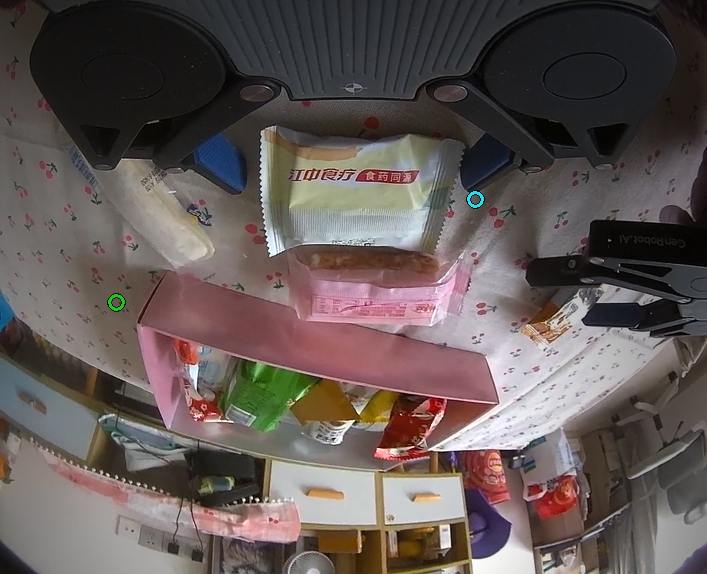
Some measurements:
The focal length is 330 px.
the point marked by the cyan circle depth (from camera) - 157mm.
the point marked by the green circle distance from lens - 213mm.
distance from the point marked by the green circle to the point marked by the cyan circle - 262mm.
